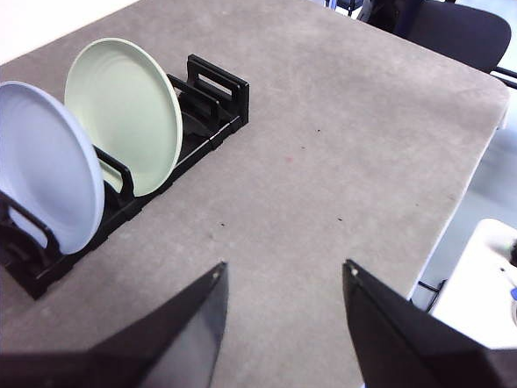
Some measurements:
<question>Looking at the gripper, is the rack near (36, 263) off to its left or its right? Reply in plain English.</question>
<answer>With respect to the fingers, the rack near (36, 263) is located on the left.</answer>
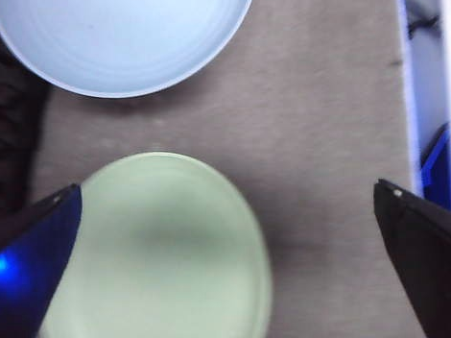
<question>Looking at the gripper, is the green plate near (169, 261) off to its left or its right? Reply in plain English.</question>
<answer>With respect to the fingers, the green plate near (169, 261) is located on the left.</answer>
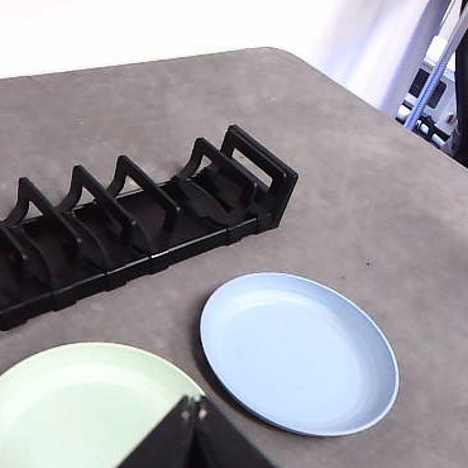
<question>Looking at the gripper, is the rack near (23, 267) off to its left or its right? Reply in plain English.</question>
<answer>With respect to the fingers, the rack near (23, 267) is located on the left.</answer>
